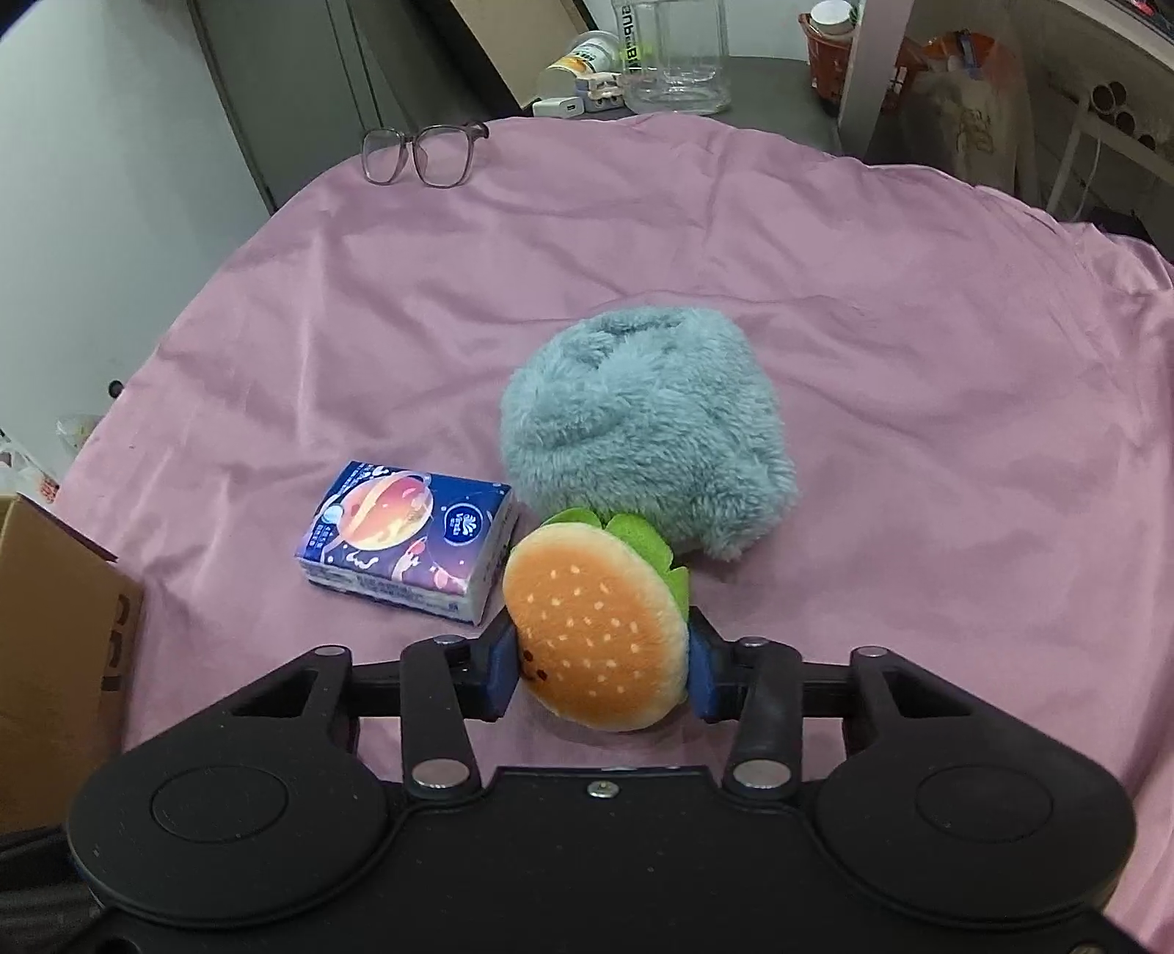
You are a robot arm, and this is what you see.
Operator: What width must the gripper clear to close on the round orange plush burger?
Robot: Probably around 0.04 m.
Operator: What depth does the camera see the grey-blue furry plush at?
Robot: Approximately 0.13 m.
Operator: Could you estimate how far the round orange plush burger is from the camera?
Robot: I'd estimate 0.11 m.
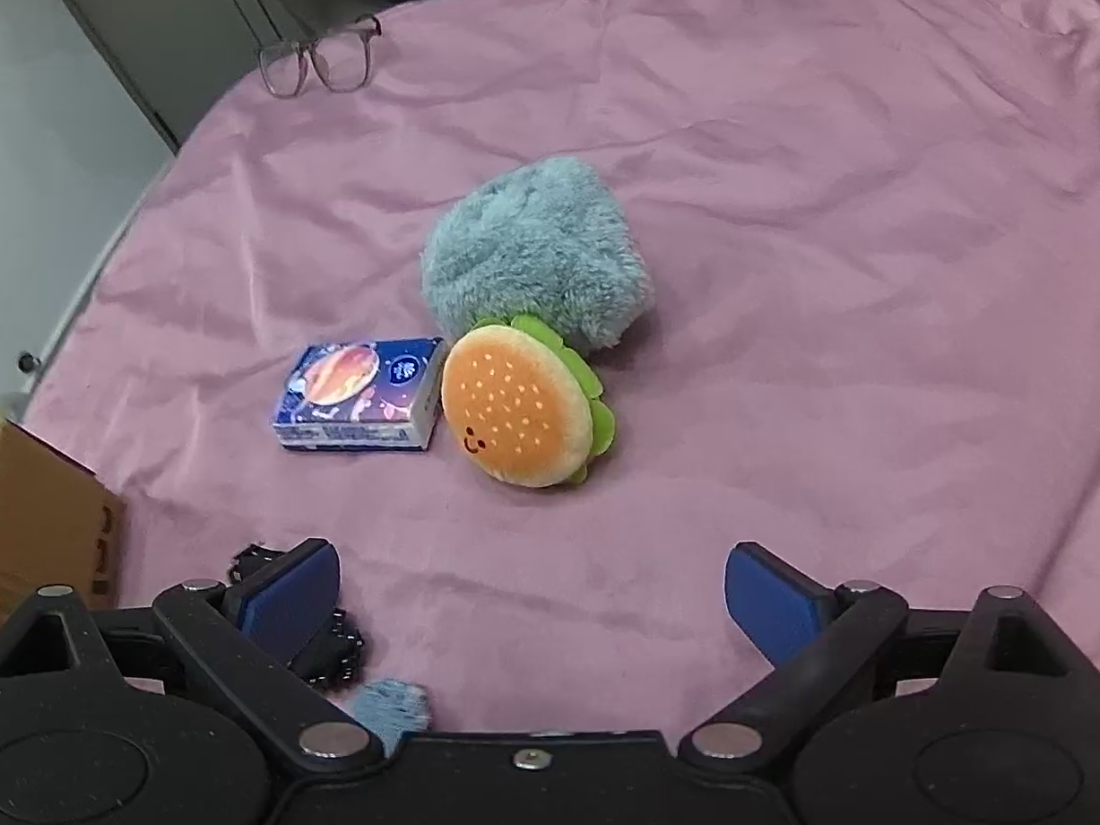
Operator: What width must the gripper clear to close on the burger plush?
Robot: Probably around 0.06 m.
Operator: What depth does the camera see the burger plush at?
Robot: Approximately 0.22 m.
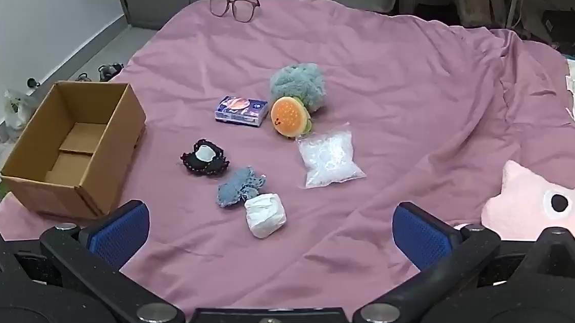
Operator: What width must the gripper clear to close on the white wad?
Robot: Probably around 0.04 m.
Operator: What depth does the camera see the white wad at?
Robot: Approximately 0.42 m.
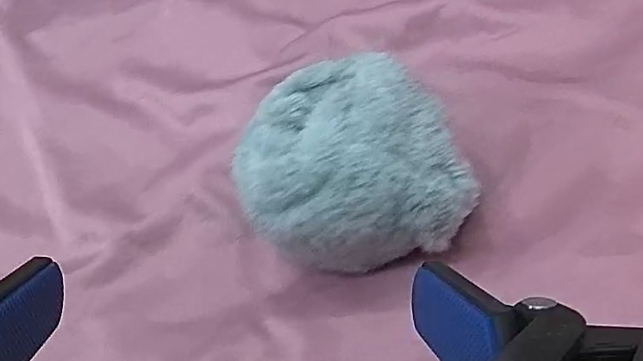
Operator: What width must the gripper clear to close on the fluffy pale-blue plush ball?
Robot: Probably around 0.08 m.
Operator: What depth does the camera see the fluffy pale-blue plush ball at?
Robot: Approximately 0.21 m.
